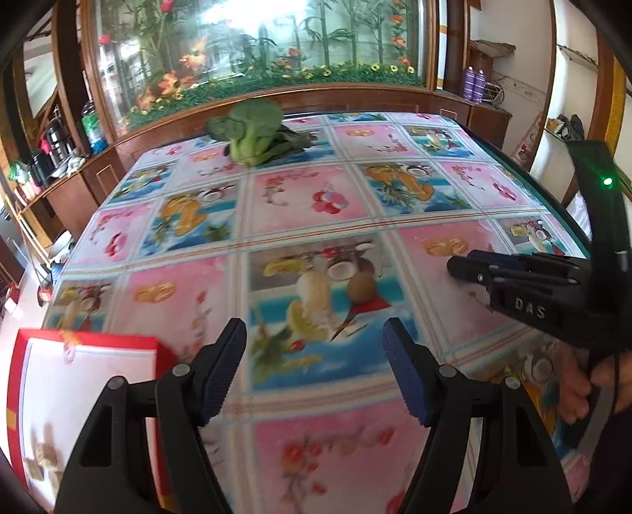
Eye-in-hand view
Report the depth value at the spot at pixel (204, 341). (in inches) 6.3 in
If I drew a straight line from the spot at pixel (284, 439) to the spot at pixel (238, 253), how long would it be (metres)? 0.159 m
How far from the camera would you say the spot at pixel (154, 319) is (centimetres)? 17.2 cm
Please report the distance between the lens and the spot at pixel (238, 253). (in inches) 8.5 in
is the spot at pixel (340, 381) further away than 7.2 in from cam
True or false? False
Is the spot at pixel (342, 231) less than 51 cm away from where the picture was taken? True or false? True
